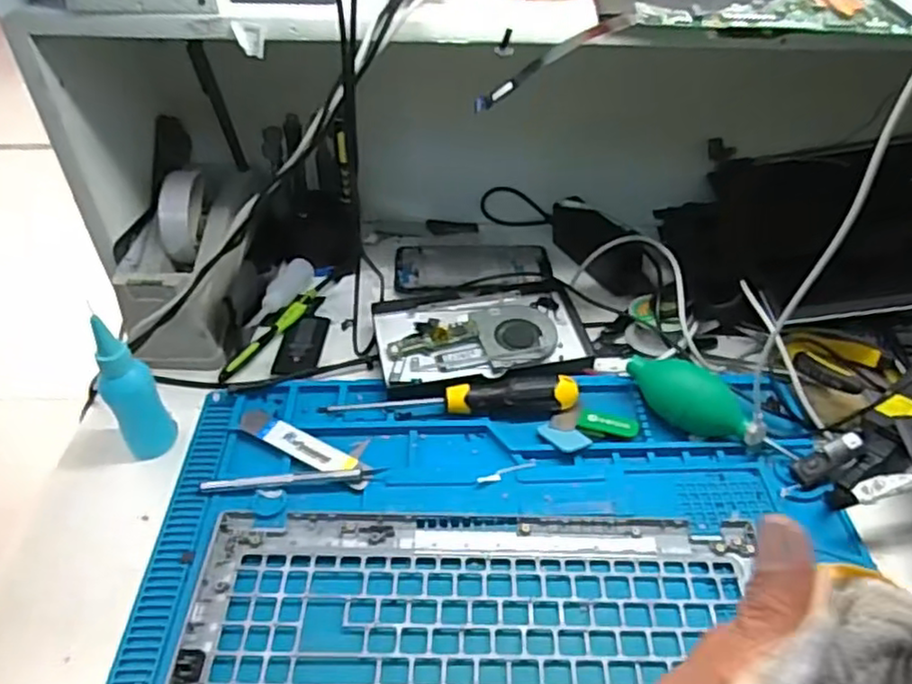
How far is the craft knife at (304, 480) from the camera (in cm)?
48.4
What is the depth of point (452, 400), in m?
0.526
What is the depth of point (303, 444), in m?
0.505
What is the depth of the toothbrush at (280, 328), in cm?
61.1
